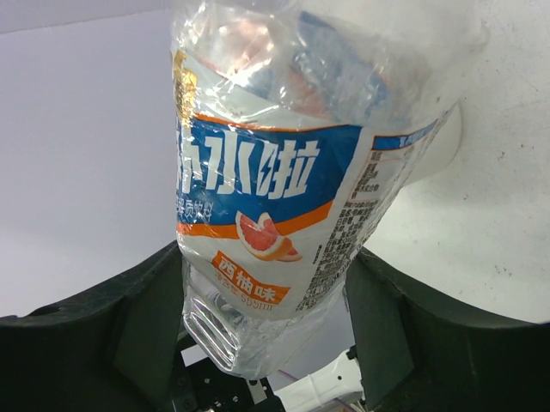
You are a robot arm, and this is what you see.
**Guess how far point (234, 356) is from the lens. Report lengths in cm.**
Maybe 14.1 cm.

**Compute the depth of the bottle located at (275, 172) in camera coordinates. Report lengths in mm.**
77 mm from the camera.

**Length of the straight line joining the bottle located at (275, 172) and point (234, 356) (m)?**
My estimate is 0.097 m.

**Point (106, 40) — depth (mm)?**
It's about 711 mm away.

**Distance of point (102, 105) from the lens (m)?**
I'd say 0.713 m.

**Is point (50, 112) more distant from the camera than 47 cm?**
yes

